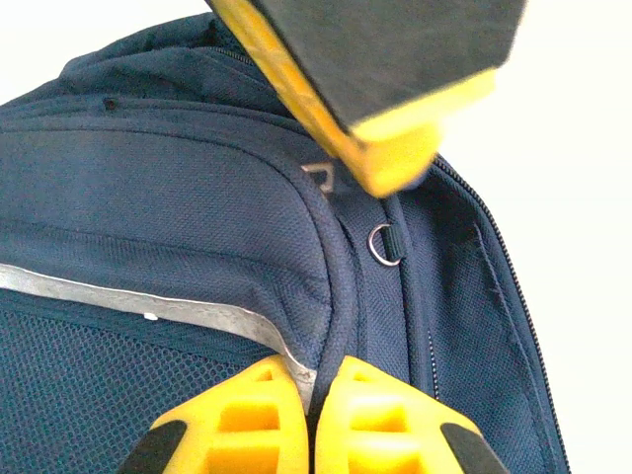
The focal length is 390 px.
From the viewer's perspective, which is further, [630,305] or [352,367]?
[630,305]

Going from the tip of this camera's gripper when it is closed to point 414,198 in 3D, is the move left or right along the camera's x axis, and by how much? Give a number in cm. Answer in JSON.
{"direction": "right", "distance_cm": 3.6}

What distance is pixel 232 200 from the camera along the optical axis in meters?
0.101

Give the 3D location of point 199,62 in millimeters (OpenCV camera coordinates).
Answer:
(-41, -66, 144)

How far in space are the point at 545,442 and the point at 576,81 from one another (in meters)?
0.170

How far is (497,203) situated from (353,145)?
0.415 ft

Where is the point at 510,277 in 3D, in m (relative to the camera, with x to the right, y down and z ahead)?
(0.068, 0.013, 0.130)

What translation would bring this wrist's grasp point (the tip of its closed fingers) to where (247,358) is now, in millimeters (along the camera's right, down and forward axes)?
(-17, -3, 9)

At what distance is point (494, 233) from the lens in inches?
5.23

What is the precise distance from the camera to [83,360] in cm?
11.4

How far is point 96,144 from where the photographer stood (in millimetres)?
120

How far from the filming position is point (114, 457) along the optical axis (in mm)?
105

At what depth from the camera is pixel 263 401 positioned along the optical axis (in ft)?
0.236

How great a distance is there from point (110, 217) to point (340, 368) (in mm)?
78

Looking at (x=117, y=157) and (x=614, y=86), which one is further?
(x=614, y=86)

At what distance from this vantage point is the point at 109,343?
0.114 metres

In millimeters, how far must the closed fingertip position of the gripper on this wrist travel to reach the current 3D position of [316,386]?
18

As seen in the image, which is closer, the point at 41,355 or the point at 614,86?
the point at 41,355

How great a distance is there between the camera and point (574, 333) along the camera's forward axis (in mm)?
156

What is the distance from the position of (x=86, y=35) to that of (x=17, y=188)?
0.210 metres

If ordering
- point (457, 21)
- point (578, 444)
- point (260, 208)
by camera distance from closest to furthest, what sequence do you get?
point (457, 21) < point (260, 208) < point (578, 444)

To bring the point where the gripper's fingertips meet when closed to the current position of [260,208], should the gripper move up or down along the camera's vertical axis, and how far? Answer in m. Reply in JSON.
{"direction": "up", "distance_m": 0.042}

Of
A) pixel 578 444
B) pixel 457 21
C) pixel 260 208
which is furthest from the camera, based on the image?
pixel 578 444

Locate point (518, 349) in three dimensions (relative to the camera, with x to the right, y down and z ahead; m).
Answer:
(0.068, 0.035, 0.124)

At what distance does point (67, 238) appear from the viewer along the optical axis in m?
0.115

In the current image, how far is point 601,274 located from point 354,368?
13.7 centimetres

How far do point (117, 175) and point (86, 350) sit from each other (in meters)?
0.053
